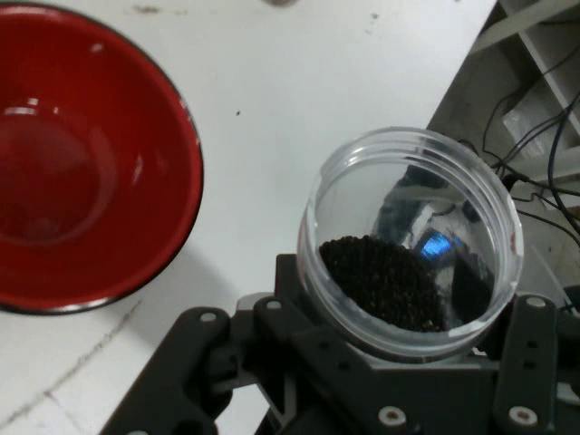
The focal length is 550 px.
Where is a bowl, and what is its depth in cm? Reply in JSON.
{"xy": [101, 167], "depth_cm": 33.0}
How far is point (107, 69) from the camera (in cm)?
30.1
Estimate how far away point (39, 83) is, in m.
0.30
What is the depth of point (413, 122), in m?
0.51
